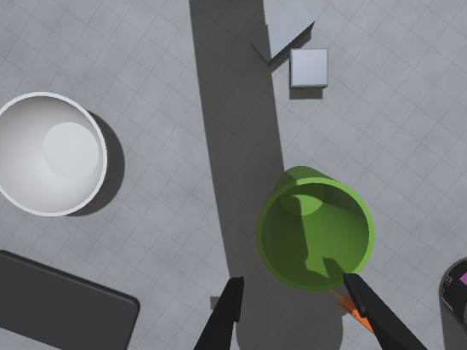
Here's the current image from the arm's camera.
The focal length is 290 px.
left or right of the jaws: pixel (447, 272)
Right.
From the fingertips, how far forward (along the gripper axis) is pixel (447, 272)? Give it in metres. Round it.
0.12 metres.
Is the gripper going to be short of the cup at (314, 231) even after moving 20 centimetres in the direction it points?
Nope.
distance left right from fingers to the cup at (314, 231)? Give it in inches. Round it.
Right 1 inch.
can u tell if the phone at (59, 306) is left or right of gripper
Left.
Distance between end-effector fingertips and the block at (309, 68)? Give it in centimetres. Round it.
15 centimetres.
